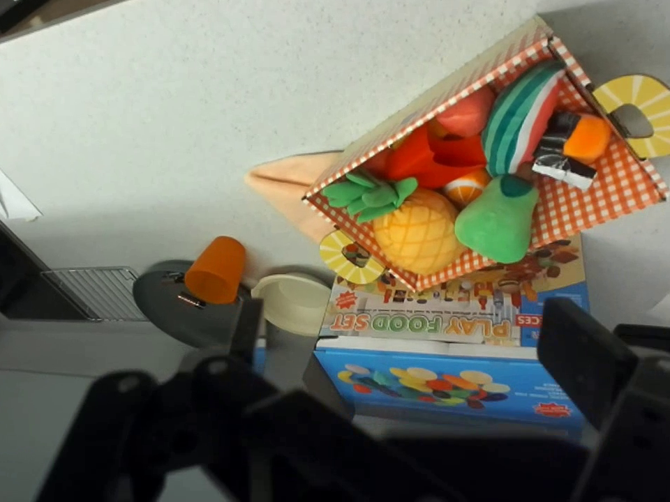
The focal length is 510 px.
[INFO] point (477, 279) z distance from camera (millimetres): 592
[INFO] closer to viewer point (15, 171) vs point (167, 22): point (167, 22)
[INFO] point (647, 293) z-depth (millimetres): 661
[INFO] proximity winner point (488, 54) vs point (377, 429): point (488, 54)
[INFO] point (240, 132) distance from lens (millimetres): 609
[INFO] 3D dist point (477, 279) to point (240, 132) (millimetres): 325
